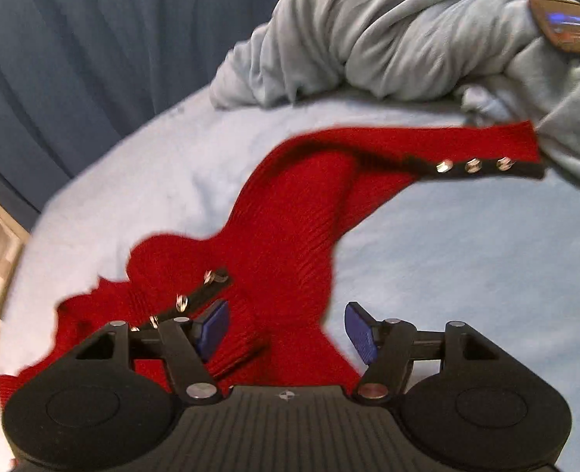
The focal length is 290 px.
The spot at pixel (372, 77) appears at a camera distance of 0.387 metres.
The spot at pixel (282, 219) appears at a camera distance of 0.268 metres.
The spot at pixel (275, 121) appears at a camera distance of 0.524 metres.
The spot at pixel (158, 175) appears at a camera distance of 0.568 metres.
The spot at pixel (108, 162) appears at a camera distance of 0.845 metres.
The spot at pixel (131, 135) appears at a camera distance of 0.941 metres.
